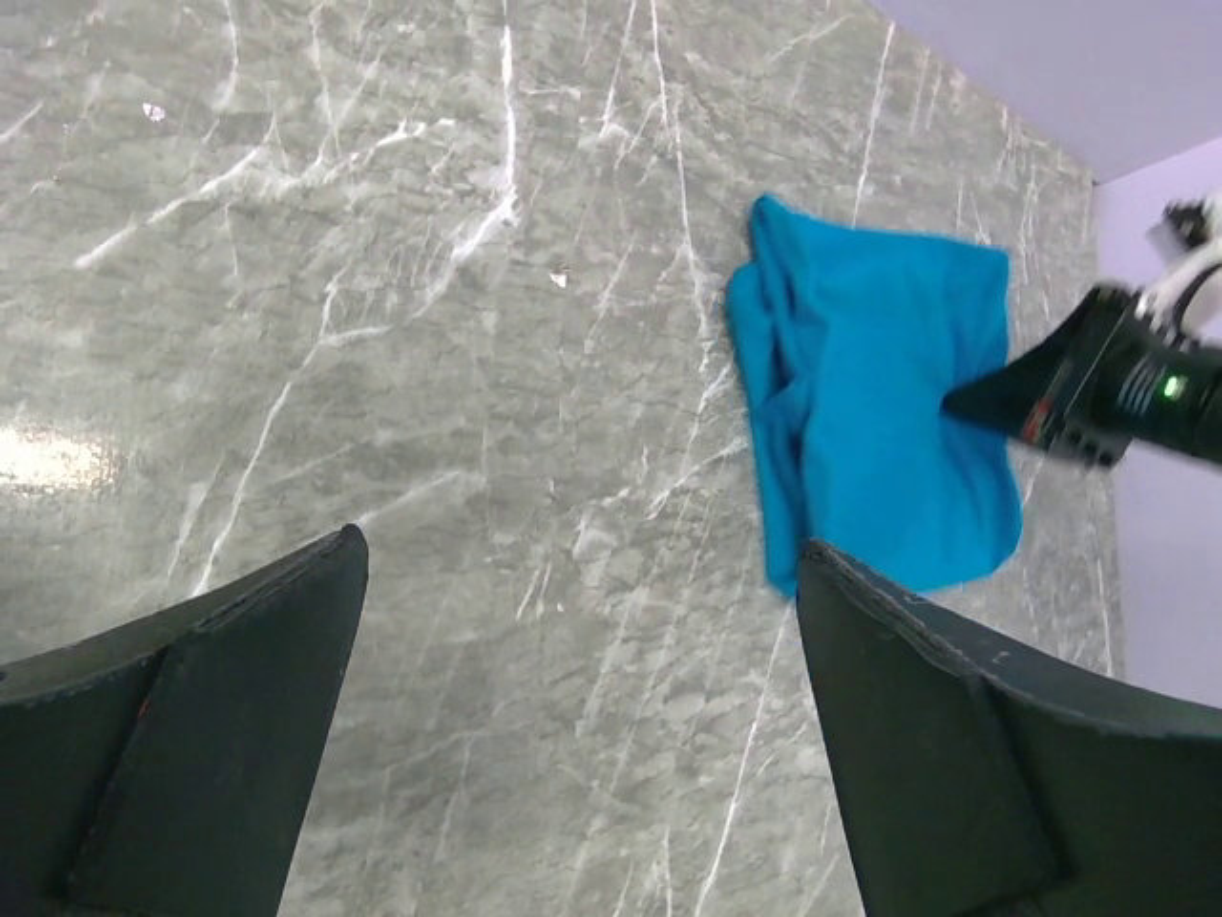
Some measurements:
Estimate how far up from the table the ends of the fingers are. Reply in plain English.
The drop is 17.7 centimetres.
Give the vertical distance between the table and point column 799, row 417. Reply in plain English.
It's 2.1 centimetres up.
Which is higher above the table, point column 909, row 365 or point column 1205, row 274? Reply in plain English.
Point column 1205, row 274 is higher.
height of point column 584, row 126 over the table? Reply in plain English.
Its height is 0.0 centimetres.
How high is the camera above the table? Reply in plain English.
The camera is at 30.5 centimetres.
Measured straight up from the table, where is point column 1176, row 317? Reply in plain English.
It's 15.2 centimetres up.
